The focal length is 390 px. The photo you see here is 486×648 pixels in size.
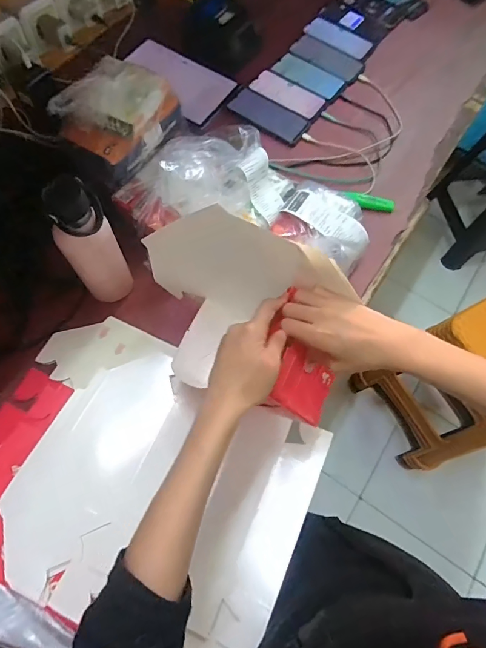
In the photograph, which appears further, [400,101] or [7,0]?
[400,101]

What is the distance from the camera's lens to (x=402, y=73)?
1032 millimetres

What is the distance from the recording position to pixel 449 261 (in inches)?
64.89

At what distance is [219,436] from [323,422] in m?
1.072

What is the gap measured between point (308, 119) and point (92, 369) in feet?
2.153

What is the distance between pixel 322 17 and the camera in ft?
3.036

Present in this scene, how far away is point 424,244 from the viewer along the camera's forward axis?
162.1 centimetres

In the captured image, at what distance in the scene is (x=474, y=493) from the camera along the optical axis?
116.2cm

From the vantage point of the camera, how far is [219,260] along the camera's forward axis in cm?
52.7

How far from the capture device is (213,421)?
34.8 cm

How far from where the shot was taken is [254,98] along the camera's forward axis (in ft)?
2.693

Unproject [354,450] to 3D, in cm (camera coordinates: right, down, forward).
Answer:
(38.2, 43.2, 132.4)

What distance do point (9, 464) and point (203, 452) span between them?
35.7 centimetres

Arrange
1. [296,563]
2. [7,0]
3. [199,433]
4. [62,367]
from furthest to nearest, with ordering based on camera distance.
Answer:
[7,0] > [62,367] > [296,563] > [199,433]

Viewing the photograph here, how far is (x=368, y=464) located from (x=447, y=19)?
4.544ft

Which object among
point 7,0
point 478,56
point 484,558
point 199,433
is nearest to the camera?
point 199,433

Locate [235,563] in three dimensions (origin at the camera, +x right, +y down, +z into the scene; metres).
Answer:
(-0.010, 0.301, 0.487)

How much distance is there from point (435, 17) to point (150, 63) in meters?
0.880

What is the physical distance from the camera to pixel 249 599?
46.7 cm

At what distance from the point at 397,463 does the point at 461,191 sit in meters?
1.395

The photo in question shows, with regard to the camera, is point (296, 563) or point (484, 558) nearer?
point (296, 563)

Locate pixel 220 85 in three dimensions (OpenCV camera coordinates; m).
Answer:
(-0.048, -0.516, 0.835)

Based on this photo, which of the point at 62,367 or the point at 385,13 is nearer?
the point at 62,367
